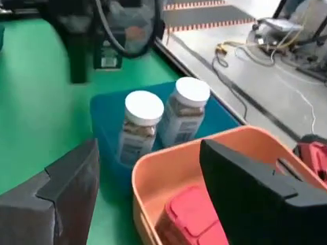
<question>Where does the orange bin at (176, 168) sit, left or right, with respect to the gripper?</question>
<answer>Right.</answer>
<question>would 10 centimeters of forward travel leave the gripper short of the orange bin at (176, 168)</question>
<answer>Yes.</answer>
